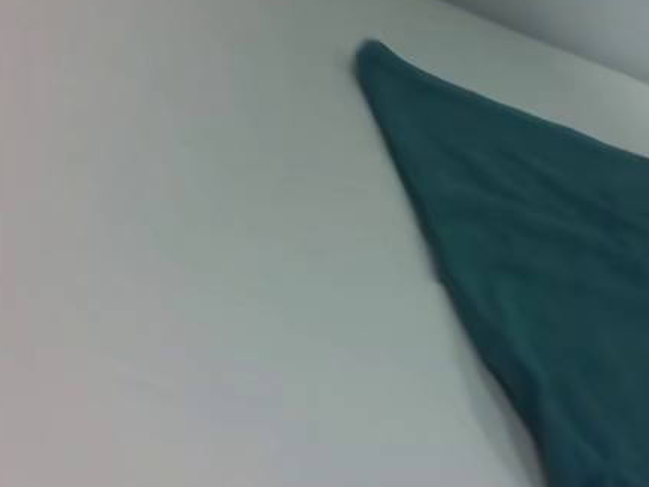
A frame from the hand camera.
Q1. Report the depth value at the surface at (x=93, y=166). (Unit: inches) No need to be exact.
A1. 14in.

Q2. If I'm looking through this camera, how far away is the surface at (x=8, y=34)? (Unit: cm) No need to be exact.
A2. 43cm.

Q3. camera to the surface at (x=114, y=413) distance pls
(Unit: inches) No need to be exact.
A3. 10in.

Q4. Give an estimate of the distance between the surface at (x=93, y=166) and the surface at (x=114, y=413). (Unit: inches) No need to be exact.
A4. 5in.

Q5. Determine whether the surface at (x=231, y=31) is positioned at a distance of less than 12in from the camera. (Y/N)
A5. N.

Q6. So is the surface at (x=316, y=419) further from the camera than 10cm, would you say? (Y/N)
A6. Y.

